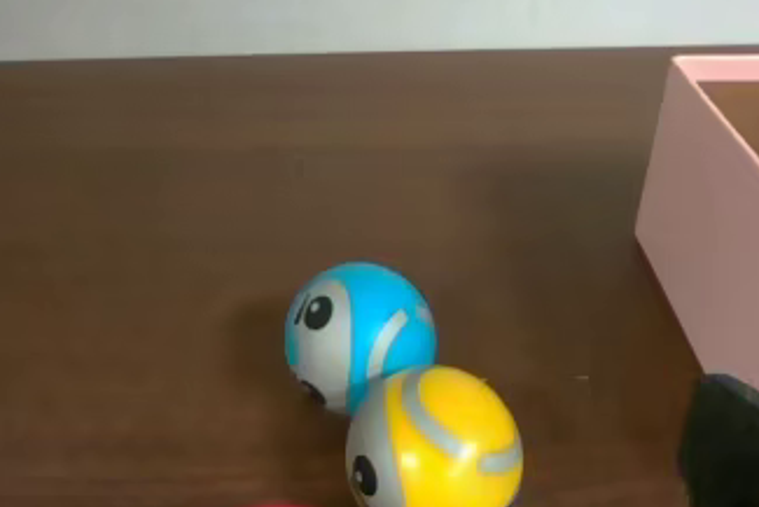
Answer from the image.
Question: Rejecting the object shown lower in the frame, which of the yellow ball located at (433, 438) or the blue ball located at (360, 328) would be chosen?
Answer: the blue ball

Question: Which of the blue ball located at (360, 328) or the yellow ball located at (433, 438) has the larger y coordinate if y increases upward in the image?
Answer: the blue ball

